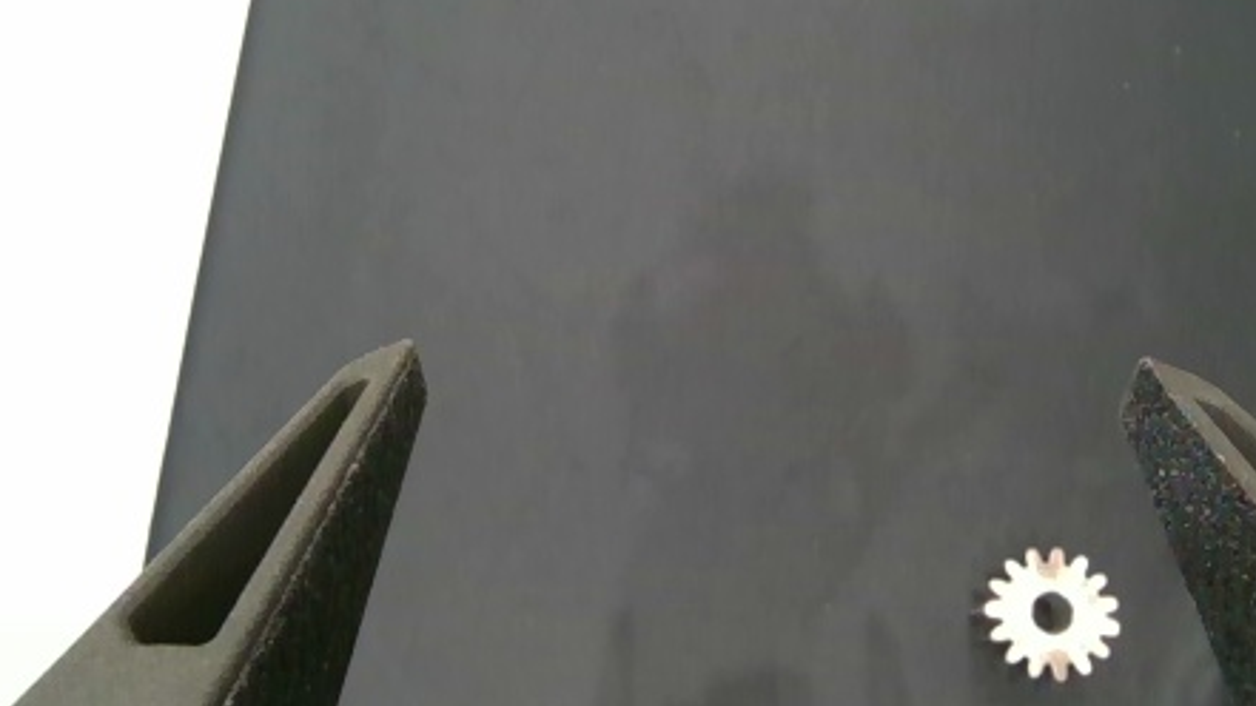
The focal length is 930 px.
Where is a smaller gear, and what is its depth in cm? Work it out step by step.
Position in the image: (1049, 607)
Edges: (1006, 569), (1097, 659)
Apparent size = sqrt((1097 - 1006)^2 + (659 - 569)^2) = 128 px
Real size: about 5.1 cm
Distance = focal length * real size / apparent size = 930 * 5.1 / 128 = 37.1 cm
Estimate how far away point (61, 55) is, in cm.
49.3
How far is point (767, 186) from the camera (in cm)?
44.9
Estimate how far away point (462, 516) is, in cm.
41.5
